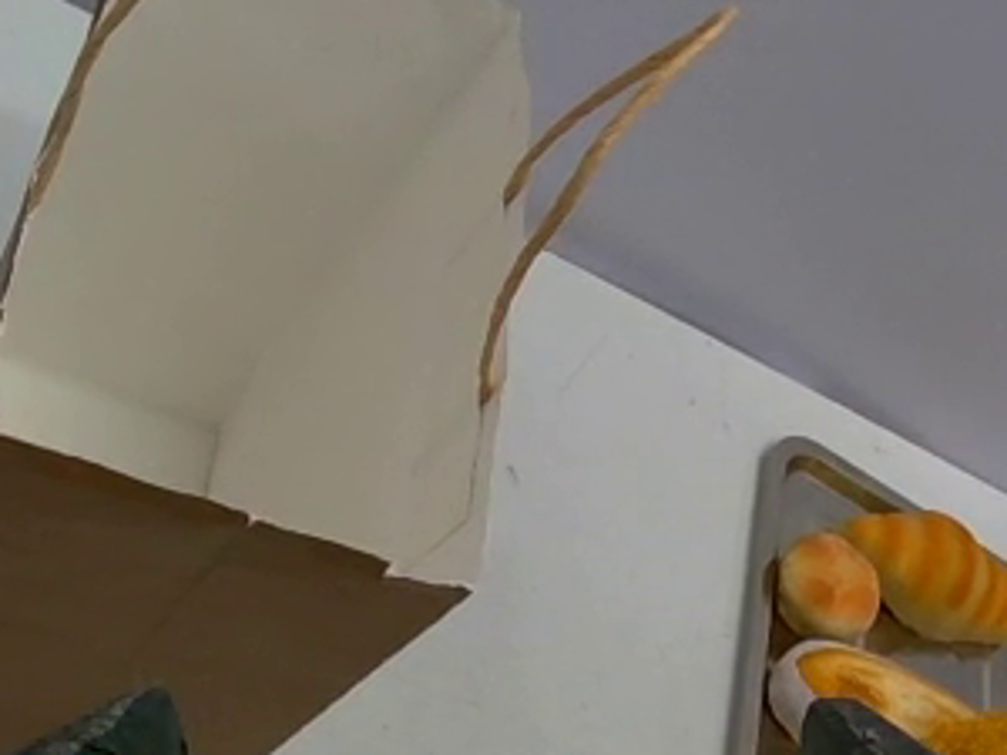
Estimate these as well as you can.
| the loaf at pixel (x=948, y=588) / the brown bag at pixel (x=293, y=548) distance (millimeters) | 583 |
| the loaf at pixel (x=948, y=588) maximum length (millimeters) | 117 |
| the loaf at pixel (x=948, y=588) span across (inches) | 3 |
